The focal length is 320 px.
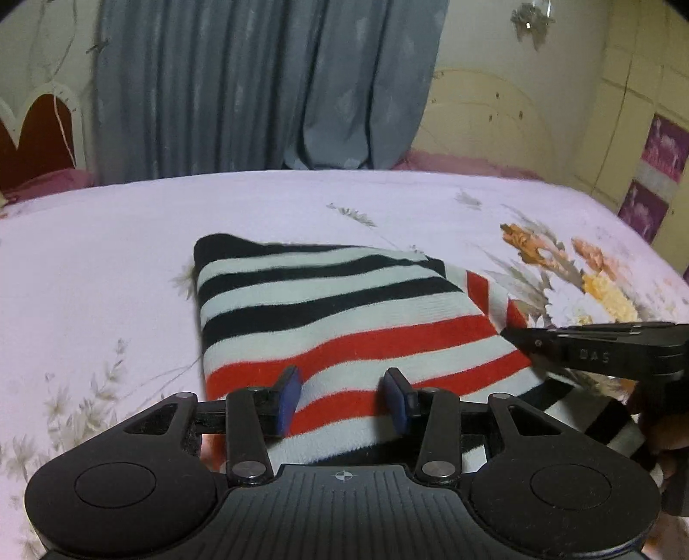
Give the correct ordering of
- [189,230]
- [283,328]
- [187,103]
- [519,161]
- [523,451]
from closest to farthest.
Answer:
[523,451]
[283,328]
[189,230]
[187,103]
[519,161]

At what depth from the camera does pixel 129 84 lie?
0.90 metres

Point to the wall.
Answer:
(660,171)

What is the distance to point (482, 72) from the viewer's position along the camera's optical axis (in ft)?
4.87

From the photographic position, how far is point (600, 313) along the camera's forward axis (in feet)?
1.01

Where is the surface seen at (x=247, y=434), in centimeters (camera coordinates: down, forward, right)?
(3.9, 7.4, -2.5)

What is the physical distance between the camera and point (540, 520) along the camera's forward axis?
3.8 cm

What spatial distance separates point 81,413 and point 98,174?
1.39 meters

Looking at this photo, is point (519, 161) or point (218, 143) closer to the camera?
point (218, 143)

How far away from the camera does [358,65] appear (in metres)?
1.07

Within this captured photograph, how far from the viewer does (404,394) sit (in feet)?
0.35

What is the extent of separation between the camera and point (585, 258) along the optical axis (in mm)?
418

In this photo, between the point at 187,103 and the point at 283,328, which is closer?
the point at 283,328

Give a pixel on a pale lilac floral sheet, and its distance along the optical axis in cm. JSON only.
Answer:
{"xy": [128, 259], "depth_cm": 25.3}

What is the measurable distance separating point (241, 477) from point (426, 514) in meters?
0.04

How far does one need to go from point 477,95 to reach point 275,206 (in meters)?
1.79

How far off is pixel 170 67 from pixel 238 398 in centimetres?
138.3

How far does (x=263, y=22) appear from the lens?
99.5 cm

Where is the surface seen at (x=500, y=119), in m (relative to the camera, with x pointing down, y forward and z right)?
(-1.039, 1.725, 0.988)
